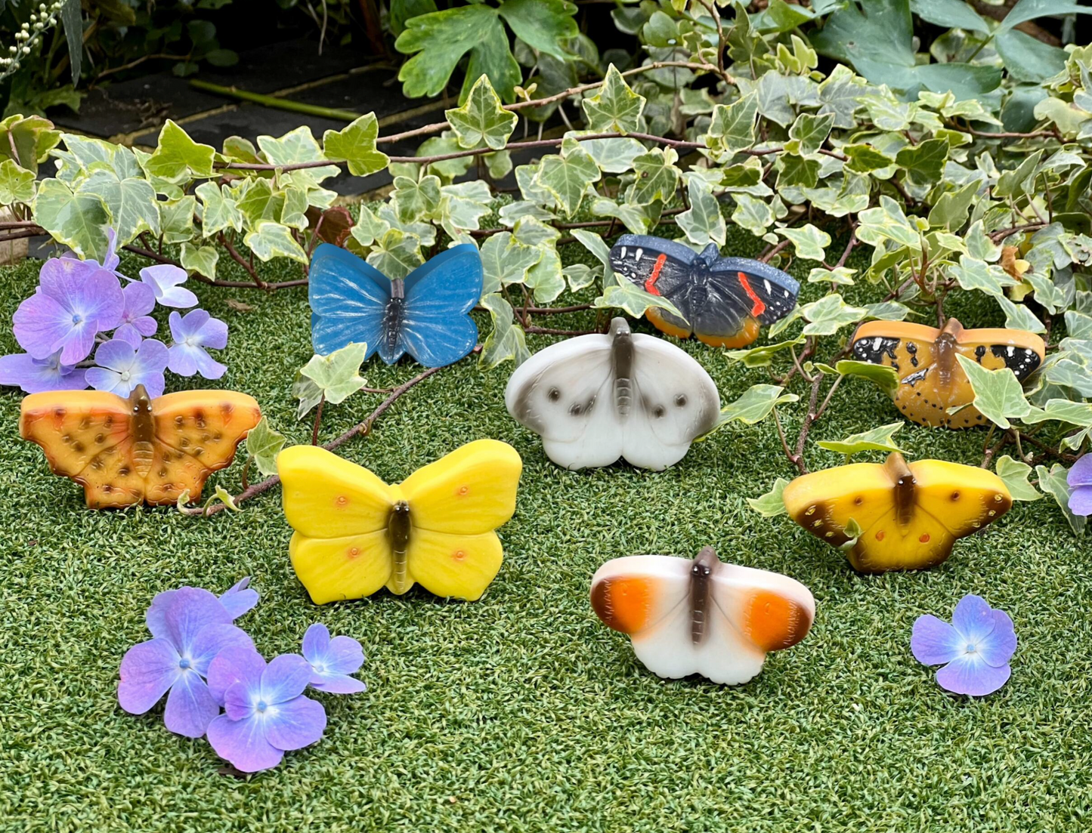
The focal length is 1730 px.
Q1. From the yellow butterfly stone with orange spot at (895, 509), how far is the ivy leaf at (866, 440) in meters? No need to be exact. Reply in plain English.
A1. Looks like 0.03 metres.

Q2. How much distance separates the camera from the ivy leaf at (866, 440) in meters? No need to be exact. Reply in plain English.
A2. That's 0.60 metres.

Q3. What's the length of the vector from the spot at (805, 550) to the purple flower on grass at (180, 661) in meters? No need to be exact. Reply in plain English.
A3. approx 0.22 metres

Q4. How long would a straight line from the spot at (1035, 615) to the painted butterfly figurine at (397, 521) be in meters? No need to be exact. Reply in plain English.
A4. I get 0.21 metres.

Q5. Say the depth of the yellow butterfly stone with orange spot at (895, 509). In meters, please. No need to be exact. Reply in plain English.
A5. Close to 0.57 metres.

